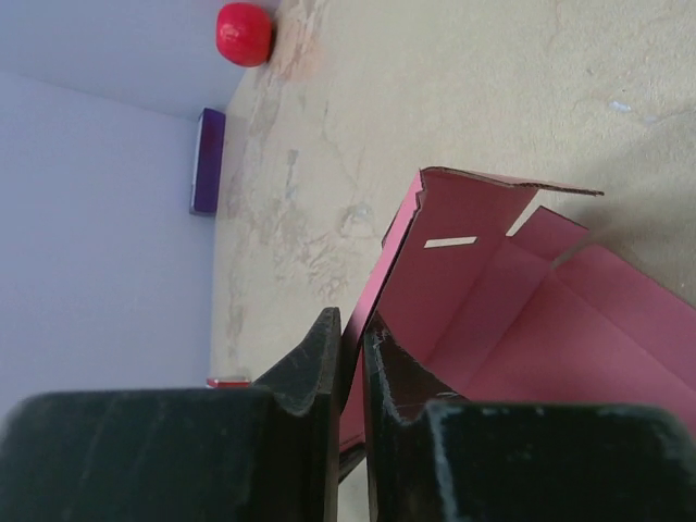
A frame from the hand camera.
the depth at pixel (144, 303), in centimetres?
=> Approx. 72 cm.
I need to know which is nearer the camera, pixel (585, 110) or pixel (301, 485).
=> Pixel (301, 485).
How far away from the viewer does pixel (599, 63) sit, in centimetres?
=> Approx. 18 cm.
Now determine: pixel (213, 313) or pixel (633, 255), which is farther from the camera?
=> Pixel (213, 313).
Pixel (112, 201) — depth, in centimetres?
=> Approx. 72 cm.
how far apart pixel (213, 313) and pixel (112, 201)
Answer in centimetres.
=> Approx. 26 cm.
